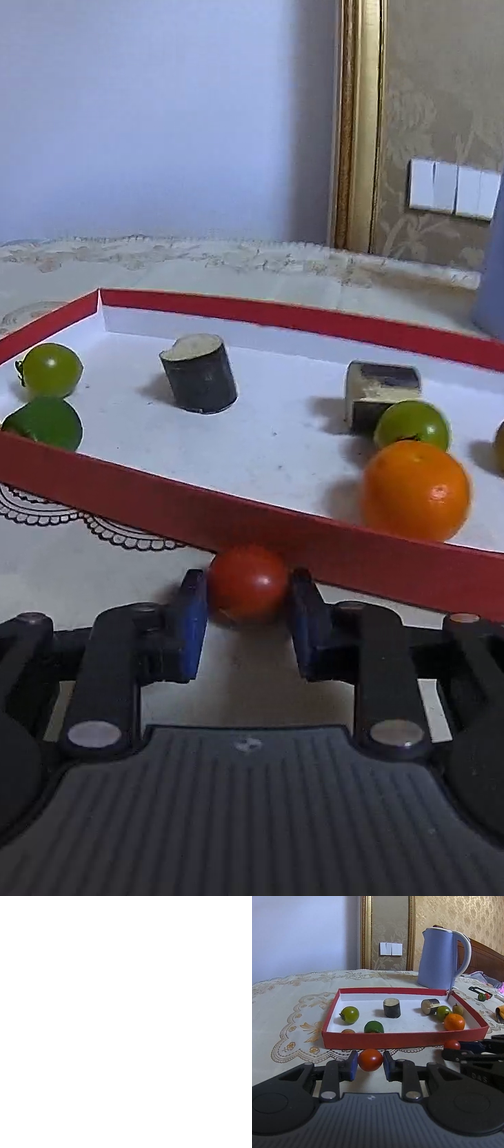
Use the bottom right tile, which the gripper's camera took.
The desk @ [278, 1012] appears at a camera distance of 11.9 inches.
The point at [314, 977] appears at a camera distance of 22.3 inches.
The red tray @ [394, 1040] appears at a camera distance of 8.3 inches.
The point at [473, 915] appears at a camera distance of 39.5 inches.
